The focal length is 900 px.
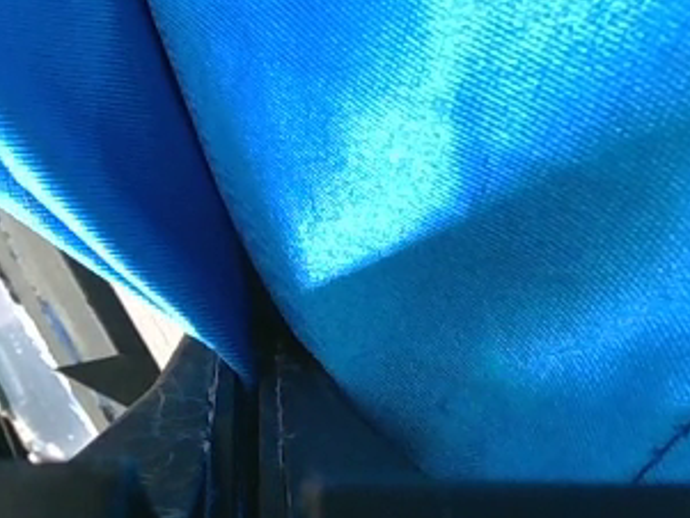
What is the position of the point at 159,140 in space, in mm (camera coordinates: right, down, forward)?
(-24, -15, 113)

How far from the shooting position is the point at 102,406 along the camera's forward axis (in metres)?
0.35

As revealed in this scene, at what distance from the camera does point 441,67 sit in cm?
8.4

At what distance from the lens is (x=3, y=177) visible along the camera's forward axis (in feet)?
0.34

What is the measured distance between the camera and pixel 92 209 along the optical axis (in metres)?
0.10

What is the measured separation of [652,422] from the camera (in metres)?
0.09

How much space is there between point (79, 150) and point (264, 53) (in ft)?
0.08

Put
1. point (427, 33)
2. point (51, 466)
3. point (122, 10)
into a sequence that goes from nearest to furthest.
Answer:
point (51, 466)
point (427, 33)
point (122, 10)

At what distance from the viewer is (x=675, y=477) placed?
0.302 feet

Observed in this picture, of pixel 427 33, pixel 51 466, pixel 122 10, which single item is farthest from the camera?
pixel 122 10

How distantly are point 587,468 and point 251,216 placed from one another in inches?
1.98

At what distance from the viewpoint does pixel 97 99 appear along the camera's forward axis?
107 millimetres

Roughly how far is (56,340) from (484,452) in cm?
28.7

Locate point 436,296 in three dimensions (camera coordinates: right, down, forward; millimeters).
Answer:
(10, 4, 101)

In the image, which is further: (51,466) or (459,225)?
(459,225)

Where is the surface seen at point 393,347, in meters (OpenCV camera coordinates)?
(0.006, 0.011, 0.111)

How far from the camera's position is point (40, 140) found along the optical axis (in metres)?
0.10

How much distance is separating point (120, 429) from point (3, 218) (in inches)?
10.48

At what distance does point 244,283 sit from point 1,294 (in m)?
0.36

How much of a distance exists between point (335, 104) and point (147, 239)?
3.1cm

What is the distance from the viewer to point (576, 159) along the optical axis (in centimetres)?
7.9

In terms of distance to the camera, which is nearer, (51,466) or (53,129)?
(51,466)

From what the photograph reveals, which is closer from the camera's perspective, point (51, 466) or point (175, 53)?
point (51, 466)
